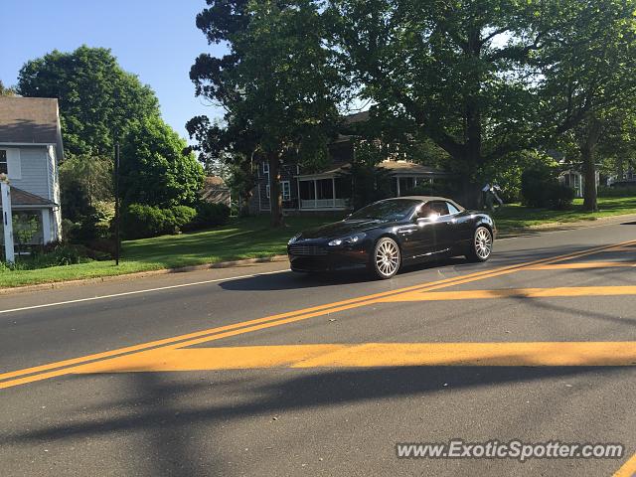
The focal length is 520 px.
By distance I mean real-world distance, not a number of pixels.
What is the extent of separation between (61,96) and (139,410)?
2614 inches

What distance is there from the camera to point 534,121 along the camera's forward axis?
68.1ft

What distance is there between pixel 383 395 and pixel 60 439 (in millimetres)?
2299

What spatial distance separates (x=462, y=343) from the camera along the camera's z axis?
17.4 feet

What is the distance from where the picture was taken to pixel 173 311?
7.63m

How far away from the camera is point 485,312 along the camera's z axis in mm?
6543

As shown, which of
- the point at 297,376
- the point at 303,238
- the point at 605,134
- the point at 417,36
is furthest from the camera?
the point at 605,134

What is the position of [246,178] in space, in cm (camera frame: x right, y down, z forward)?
(-555, -470, 4103)

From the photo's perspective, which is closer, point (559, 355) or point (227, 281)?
point (559, 355)

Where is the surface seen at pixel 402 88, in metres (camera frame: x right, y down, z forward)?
(3.42, -6.03, 21.16)

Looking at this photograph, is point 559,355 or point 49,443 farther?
point 559,355

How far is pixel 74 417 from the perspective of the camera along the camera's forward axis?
3.88 metres

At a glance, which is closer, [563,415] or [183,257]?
[563,415]

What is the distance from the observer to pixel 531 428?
3.42 m

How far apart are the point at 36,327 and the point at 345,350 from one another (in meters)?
4.46

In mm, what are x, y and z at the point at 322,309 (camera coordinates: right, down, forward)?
(60, 956, 7066)

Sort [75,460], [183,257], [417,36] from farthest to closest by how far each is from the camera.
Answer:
[417,36] → [183,257] → [75,460]

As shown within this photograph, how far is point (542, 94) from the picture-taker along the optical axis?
70.6ft

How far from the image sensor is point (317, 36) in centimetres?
2233

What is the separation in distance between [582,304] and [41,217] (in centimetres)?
2345

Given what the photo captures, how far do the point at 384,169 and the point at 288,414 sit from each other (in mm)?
27803

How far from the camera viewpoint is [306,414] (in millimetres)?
3748

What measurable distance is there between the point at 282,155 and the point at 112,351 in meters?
25.6
